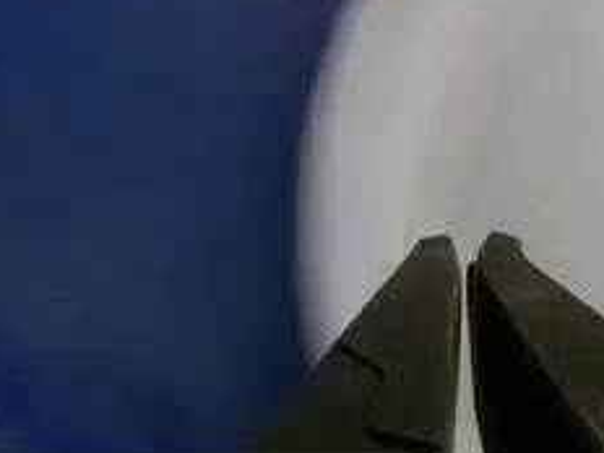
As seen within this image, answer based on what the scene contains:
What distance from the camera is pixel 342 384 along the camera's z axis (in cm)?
6.9

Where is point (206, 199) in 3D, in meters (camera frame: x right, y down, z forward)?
(-0.023, -0.007, 0.210)

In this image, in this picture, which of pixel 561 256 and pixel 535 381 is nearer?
pixel 535 381

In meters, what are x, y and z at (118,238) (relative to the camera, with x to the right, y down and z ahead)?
(-0.043, 0.002, 0.207)

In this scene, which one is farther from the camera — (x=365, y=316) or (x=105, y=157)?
(x=105, y=157)

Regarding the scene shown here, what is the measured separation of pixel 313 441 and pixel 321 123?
0.126m

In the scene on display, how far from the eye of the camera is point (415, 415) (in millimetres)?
64

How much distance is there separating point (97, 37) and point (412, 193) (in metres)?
0.089

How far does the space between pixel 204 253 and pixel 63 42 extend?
0.212ft

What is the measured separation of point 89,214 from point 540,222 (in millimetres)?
109

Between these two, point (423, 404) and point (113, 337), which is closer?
point (423, 404)

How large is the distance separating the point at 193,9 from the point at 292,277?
0.075 meters

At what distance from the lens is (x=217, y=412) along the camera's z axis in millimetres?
200

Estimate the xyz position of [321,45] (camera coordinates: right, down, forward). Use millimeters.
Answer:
(5, -48, 221)

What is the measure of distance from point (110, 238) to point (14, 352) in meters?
0.032

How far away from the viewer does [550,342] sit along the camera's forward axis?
0.249 feet

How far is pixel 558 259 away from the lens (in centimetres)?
20.6

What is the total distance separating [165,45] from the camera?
0.218m

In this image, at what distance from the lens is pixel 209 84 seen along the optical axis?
21.7 centimetres

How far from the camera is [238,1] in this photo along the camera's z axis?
22.2cm

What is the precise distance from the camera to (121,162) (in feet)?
0.692
